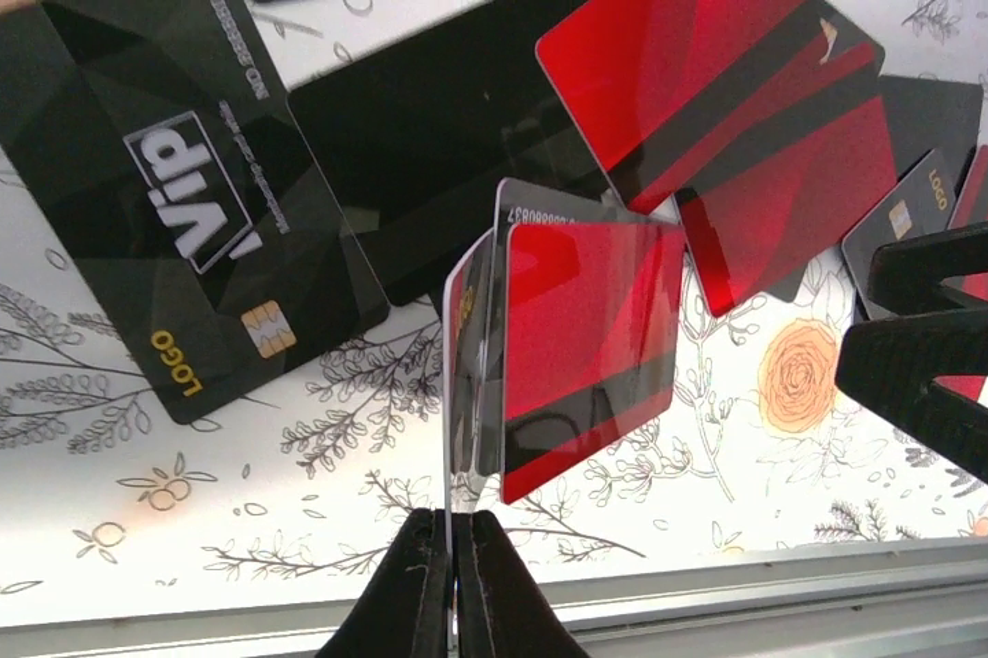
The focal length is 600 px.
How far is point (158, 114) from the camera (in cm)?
11.8
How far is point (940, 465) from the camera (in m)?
0.229
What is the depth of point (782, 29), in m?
0.169
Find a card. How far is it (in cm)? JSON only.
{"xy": [126, 95], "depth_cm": 11.6}
